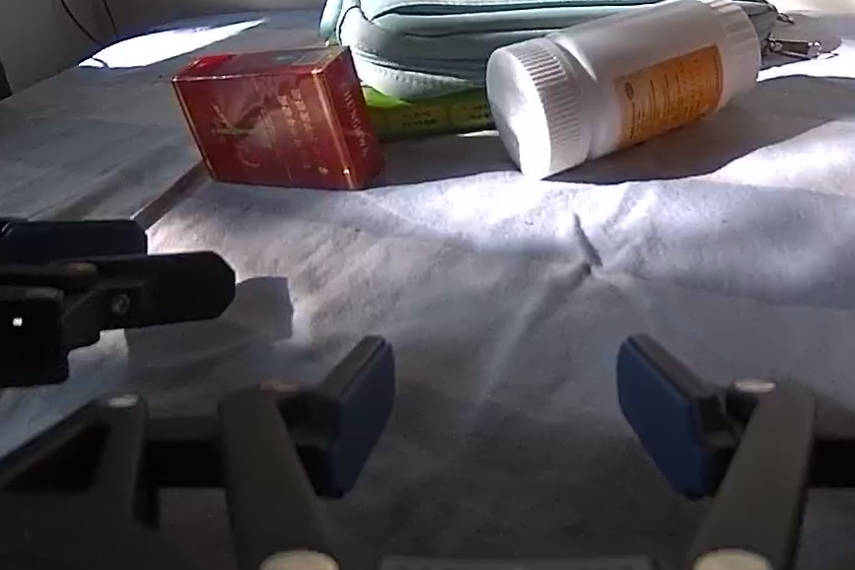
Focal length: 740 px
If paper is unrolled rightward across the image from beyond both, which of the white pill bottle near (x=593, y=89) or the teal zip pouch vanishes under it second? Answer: the white pill bottle
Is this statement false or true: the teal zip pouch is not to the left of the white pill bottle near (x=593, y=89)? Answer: false
